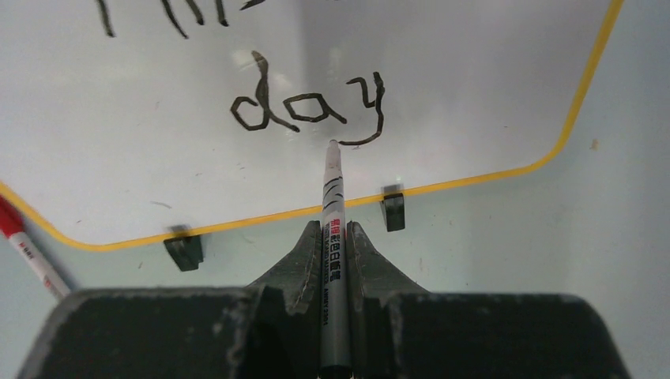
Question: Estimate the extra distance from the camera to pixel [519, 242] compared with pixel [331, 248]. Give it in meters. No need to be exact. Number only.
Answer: 0.13

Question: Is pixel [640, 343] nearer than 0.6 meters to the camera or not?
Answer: yes

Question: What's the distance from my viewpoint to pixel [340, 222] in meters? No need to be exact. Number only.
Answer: 0.13

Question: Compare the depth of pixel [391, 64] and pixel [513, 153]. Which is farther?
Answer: pixel [513, 153]

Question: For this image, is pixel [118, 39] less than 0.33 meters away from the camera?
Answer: yes

